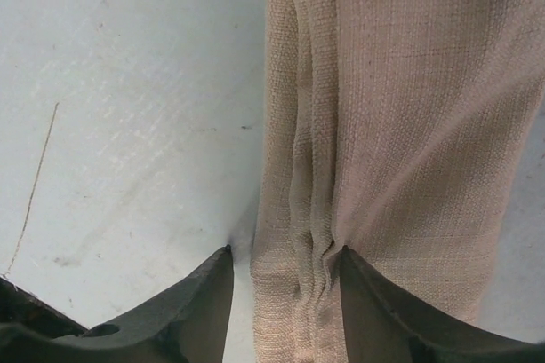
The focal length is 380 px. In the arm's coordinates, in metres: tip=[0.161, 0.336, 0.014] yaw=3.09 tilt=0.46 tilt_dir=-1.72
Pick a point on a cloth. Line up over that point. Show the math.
Cloth: pixel (407, 79)
Spot straight below the gripper: (285, 256)
Offset right in the picture ≈ 0.036 m
Offset up in the picture ≈ 0.067 m
Picture right, in the arm's axes = (cos(yaw), sin(yaw)) = (cos(3.09), sin(3.09)) = (-0.999, 0.052)
Picture up, in the arm's axes = (-sin(yaw), cos(yaw)) = (-0.052, -0.999)
Move = offset right × picture right + offset up × picture up = 0.036 × (-0.999, 0.052) + 0.067 × (-0.052, -0.999) = (-0.039, -0.065) m
Goal = tip + move = (0.161, 0.336) + (-0.039, -0.065) = (0.122, 0.271) m
Length of the move = √((-0.039)² + (-0.065)²) = 0.076 m
Lined up to begin with (within 0.02 m)? 0.076 ≥ 0.02, so no
